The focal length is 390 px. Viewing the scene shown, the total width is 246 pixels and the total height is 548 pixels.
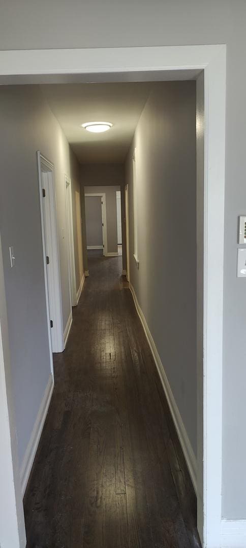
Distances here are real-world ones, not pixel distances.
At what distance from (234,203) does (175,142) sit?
985 mm

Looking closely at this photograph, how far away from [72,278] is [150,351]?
2.34 meters

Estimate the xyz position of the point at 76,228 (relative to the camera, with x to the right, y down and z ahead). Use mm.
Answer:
(-845, -826, 7152)

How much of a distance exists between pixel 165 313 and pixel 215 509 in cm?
150

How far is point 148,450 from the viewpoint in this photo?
240 centimetres

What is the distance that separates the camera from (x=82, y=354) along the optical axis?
4.05 metres

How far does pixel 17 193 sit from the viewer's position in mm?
2229

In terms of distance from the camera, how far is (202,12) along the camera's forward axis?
56.3 inches

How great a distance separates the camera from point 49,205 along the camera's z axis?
3.84 meters

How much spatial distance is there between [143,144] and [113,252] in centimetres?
850

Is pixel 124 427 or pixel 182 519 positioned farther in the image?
pixel 124 427

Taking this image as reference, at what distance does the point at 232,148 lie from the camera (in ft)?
4.92

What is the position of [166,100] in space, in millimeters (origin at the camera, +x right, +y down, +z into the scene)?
(290, -1145, 2598)

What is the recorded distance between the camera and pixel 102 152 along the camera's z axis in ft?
23.0

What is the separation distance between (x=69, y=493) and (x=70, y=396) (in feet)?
3.59

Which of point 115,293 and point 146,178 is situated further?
point 115,293

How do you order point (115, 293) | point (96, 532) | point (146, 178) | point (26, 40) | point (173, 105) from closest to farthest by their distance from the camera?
point (26, 40) → point (96, 532) → point (173, 105) → point (146, 178) → point (115, 293)

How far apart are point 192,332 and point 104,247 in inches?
414

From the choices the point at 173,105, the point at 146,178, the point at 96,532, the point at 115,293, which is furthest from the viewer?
the point at 115,293

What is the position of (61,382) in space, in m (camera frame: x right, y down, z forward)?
(-0.53, 0.94, 3.41)

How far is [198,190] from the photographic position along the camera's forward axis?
1.57 meters

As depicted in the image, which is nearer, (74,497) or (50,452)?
(74,497)

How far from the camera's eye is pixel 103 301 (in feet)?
21.0
